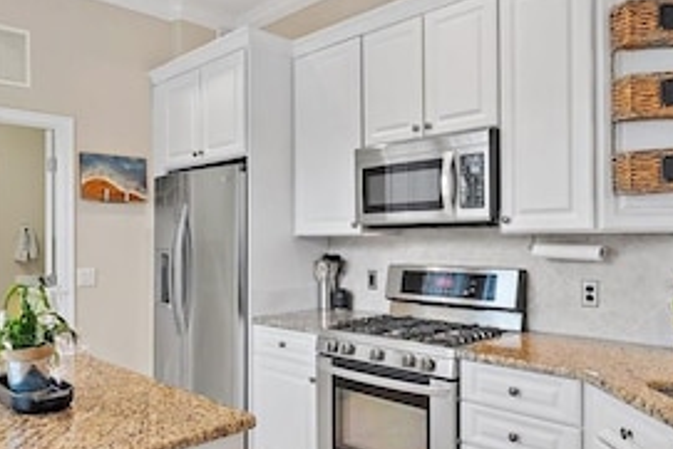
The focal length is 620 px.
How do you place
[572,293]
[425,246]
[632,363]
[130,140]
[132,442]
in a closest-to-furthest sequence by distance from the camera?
[132,442]
[632,363]
[572,293]
[425,246]
[130,140]

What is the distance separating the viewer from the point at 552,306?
9.36 ft

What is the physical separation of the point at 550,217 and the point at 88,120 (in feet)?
9.11

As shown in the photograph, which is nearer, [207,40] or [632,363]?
[632,363]

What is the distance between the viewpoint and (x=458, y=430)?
2429 millimetres

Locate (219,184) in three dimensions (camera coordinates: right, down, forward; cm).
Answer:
(-67, -22, 349)

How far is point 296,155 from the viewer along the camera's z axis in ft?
11.7

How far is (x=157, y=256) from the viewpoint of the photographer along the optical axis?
3.93 m

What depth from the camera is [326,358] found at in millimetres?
2911

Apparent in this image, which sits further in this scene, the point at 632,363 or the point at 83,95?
the point at 83,95

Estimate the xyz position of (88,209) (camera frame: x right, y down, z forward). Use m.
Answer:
(-1.54, -0.09, 3.73)

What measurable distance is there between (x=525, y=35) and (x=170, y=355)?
2.67 meters

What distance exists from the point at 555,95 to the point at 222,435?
1.86m

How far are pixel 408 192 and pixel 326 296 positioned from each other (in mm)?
943

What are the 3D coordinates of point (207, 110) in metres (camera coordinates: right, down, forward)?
(-0.78, -0.67, 3.65)

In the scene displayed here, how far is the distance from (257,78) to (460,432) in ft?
6.93

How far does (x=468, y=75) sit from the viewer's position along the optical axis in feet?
9.17

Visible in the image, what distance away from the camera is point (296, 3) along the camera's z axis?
4051 millimetres

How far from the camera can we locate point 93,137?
3.81m

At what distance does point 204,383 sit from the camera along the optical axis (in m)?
3.52

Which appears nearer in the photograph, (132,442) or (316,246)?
(132,442)

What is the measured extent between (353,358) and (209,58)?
6.44 ft

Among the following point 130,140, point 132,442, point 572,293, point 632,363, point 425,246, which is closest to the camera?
point 132,442
